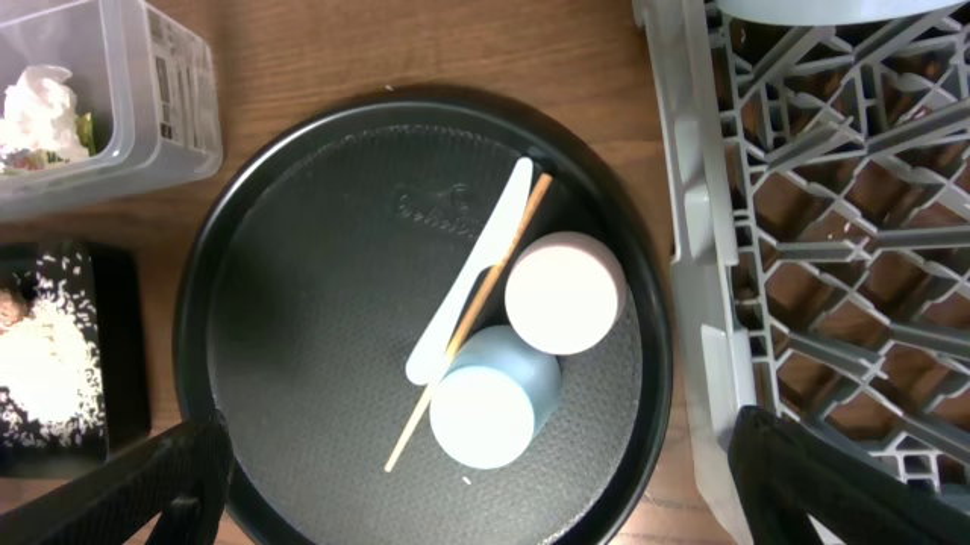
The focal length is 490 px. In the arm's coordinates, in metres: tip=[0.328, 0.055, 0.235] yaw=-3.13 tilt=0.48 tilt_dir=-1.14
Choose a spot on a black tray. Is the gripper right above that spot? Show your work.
Black tray: at (349, 217)
Spot straight below the gripper: (547, 341)
Error right in the picture: about -0.152 m
Error up in the picture: about 0.076 m
Picture right, in the arm's axes = (cos(yaw), sin(yaw)) = (cos(-3.13), sin(-3.13)) = (-1.000, -0.012)
Picture up, in the arm's axes = (-sin(yaw), cos(yaw)) = (0.012, -1.000)
Move = error right * picture right + error up * picture up = -0.152 * (-1.000, -0.012) + 0.076 * (0.012, -1.000) = (0.153, -0.074) m
New position = tip + move = (0.328, 0.055) + (0.153, -0.074) = (0.481, -0.019) m
Length of the move = sqrt(0.153^2 + (-0.074)^2) = 0.170 m
Lined up (within 0.02 m)? 0.170 >= 0.02, so no
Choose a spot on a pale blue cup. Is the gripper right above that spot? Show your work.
Pale blue cup: at (496, 394)
Spot straight below the gripper: (547, 341)
Error right in the picture: about -0.026 m
Error up in the picture: about -0.029 m
Picture right, in the arm's axes = (cos(yaw), sin(yaw)) = (cos(-3.13), sin(-3.13)) = (-1.000, -0.012)
Picture up, in the arm's axes = (-sin(yaw), cos(yaw)) = (0.012, -1.000)
Move = error right * picture right + error up * picture up = -0.026 * (-1.000, -0.012) + (-0.029) * (0.012, -1.000) = (0.026, 0.029) m
New position = tip + move = (0.328, 0.055) + (0.026, 0.029) = (0.354, 0.084) m
Length of the move = sqrt(0.026^2 + 0.029^2) = 0.039 m
Lined up (within 0.02 m)? 0.039 >= 0.02, so no
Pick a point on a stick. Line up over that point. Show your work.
Stick: at (543, 182)
Spot straight below the gripper: (547, 341)
Error right in the picture: about -0.009 m
Error up in the picture: about 0.095 m
Picture right, in the arm's axes = (cos(yaw), sin(yaw)) = (cos(-3.13), sin(-3.13)) = (-1.000, -0.012)
Picture up, in the arm's axes = (-sin(yaw), cos(yaw)) = (0.012, -1.000)
Move = error right * picture right + error up * picture up = -0.009 * (-1.000, -0.012) + 0.095 * (0.012, -1.000) = (0.010, -0.095) m
New position = tip + move = (0.328, 0.055) + (0.010, -0.095) = (0.338, -0.040) m
Length of the move = sqrt(0.010^2 + (-0.095)^2) = 0.096 m
Lined up to begin with (within 0.02 m)? 0.096 >= 0.02, so no
